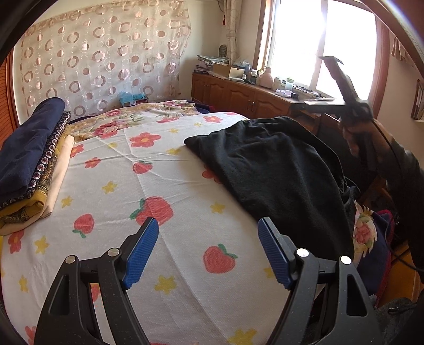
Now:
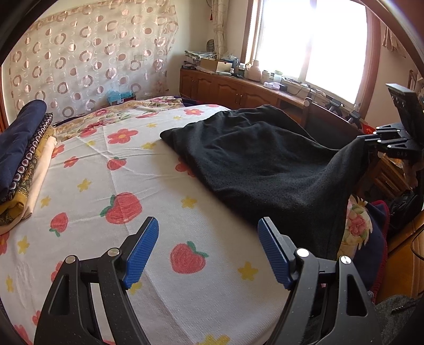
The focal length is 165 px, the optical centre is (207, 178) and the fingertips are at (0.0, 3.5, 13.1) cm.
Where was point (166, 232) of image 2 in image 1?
[198, 236]
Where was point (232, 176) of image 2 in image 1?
[255, 185]
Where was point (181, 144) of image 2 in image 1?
[208, 152]
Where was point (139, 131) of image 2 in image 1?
[162, 136]
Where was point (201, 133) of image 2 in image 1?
[224, 141]
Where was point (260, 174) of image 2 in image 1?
[281, 184]
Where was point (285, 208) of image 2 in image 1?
[301, 216]
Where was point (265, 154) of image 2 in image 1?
[284, 165]
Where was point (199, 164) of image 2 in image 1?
[225, 173]
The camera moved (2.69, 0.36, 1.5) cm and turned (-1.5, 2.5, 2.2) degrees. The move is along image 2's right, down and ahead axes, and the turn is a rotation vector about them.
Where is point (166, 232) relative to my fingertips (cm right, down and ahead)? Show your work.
In image 1: (198, 236)
Lens distortion: too large to triangulate
Estimated depth ≈ 15.7 cm
Right of the camera ≈ -4.2 cm
Down from the camera ≈ 5.5 cm
From the fingertips = (right, down, depth) − fingertips = (-4.2, 5.5, 15.7) − (0.0, 3.5, 13.1) = (-4.2, 2.0, 2.6) cm
Between the fingers? no
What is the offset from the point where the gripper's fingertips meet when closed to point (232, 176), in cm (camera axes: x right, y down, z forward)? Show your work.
In image 1: (255, 185)
Lens distortion: too large to triangulate
Estimated depth ≈ 21.1 cm
Right of the camera = (x − centre x) × depth / focal length = (232 − 207) × 21.1 / 165 = 3.2 cm
Down from the camera = (y − centre y) × depth / focal length = (176 − 178) × 21.1 / 165 = -0.3 cm
From the fingertips = (right, down, depth) − fingertips = (3.2, -0.3, 21.1) − (0.0, 3.5, 13.1) = (3.2, -3.8, 8.0) cm
Between the fingers? no
